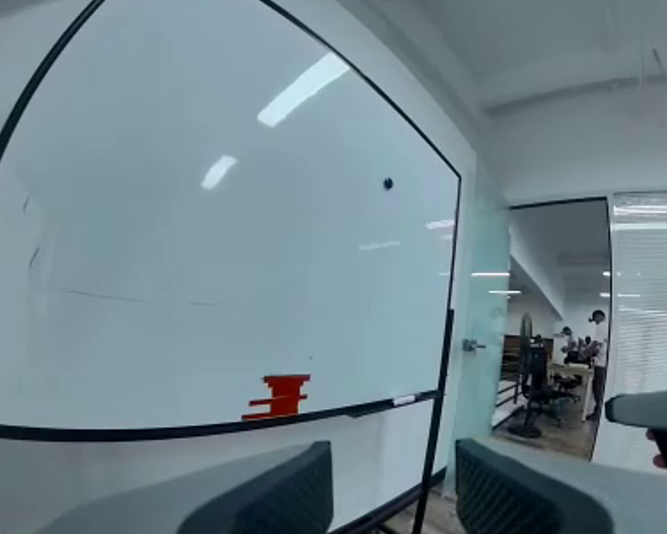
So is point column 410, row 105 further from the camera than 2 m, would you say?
no
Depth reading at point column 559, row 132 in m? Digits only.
1.96
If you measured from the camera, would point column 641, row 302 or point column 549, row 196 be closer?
point column 641, row 302
